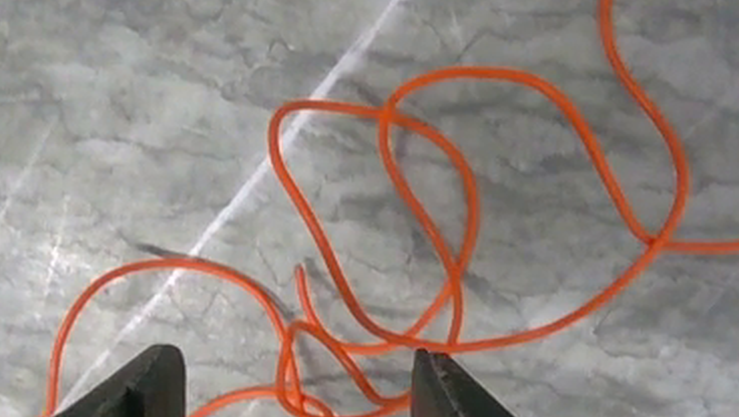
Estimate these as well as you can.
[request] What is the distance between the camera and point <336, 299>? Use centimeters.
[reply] about 19.6 cm
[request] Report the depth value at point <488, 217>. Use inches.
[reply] about 7.3 in
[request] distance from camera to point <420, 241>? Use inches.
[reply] about 7.5 in
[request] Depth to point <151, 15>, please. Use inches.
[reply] about 7.3 in
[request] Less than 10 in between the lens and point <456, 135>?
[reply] yes
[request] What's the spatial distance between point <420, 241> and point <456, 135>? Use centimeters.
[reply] about 2.4 cm
